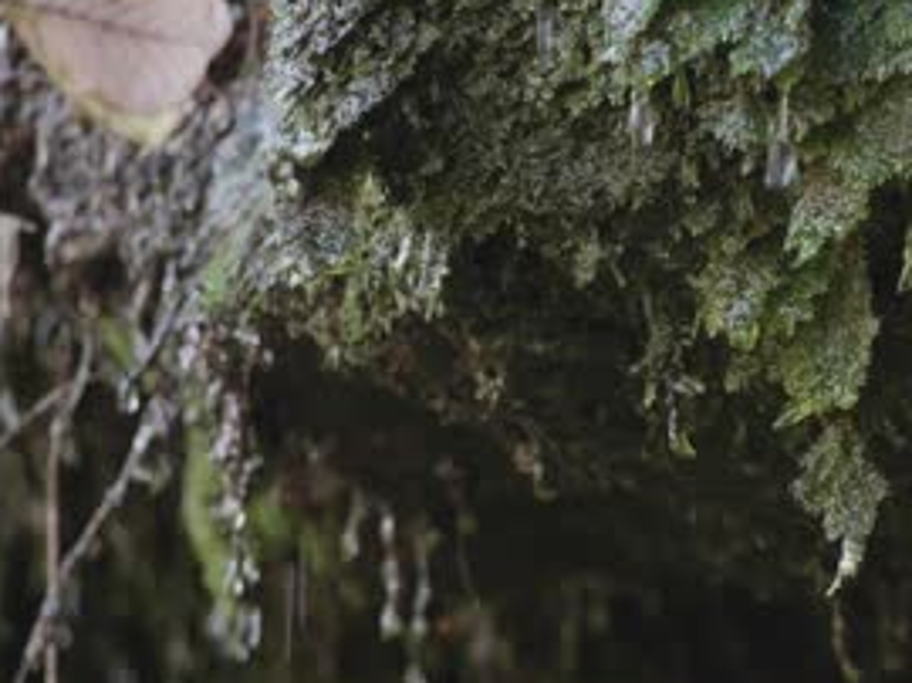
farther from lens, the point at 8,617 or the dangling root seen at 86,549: point at 8,617
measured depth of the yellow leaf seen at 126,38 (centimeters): 49.2
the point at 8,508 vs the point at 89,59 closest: point at 89,59
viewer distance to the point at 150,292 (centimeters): 52.0
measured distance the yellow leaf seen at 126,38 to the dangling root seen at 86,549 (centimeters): 9.5
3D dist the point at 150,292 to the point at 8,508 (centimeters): 20.6
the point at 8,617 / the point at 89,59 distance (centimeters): 26.3
